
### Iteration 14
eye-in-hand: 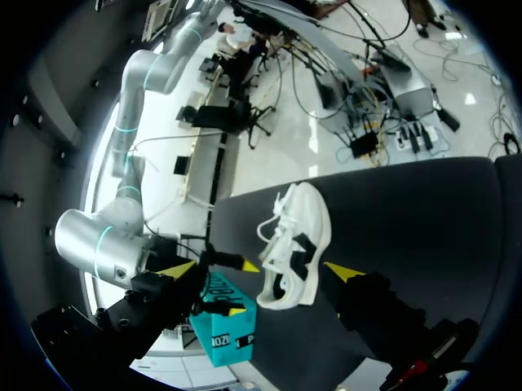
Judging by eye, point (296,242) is 32.9 cm from the camera.
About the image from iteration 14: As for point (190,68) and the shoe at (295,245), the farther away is point (190,68).

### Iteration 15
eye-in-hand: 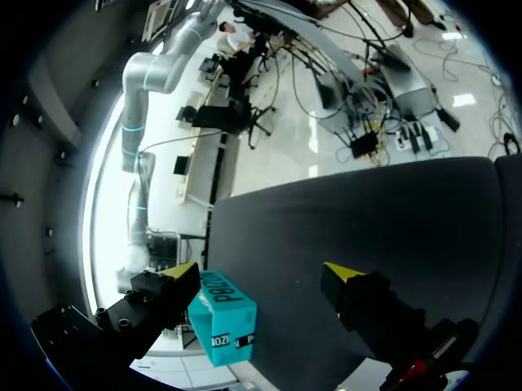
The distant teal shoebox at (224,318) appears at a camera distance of 43.0 cm.
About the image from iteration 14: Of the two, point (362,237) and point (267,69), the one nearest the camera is point (362,237).

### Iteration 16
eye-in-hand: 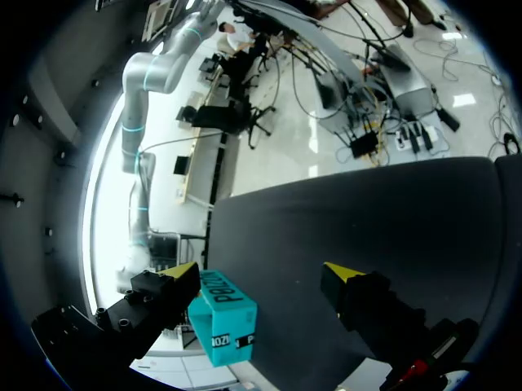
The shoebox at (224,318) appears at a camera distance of 42.9 cm.

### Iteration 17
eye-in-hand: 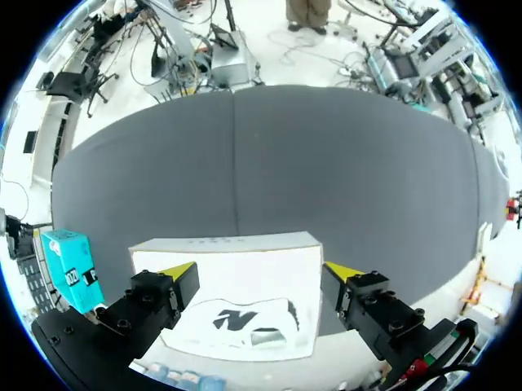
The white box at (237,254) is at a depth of 26.7 cm.
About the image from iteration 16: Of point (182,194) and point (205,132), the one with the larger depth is point (205,132).
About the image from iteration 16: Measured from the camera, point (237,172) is 268.9 cm away.

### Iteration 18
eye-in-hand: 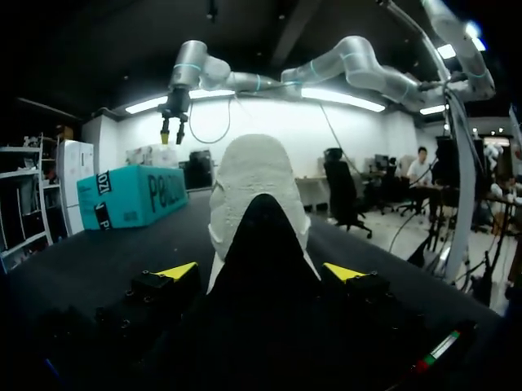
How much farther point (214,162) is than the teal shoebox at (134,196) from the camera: 262.6 cm.
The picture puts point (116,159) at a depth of 269.2 cm.
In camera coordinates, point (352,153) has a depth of 346.7 cm.
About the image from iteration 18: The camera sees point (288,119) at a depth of 314.9 cm.
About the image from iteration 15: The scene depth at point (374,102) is 72.3 cm.
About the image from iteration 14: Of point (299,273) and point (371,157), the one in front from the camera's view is point (299,273).
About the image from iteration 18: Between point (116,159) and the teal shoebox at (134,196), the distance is 381.1 cm.
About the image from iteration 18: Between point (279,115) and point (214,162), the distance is 156.6 cm.
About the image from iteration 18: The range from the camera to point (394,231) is 186.0 cm.
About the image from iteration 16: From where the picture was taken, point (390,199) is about 24.2 cm away.
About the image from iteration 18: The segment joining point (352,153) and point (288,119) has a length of 168.3 cm.
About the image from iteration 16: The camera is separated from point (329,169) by 124.8 cm.
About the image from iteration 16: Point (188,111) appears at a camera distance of 161.9 cm.
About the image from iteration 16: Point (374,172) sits 27.8 cm from the camera.
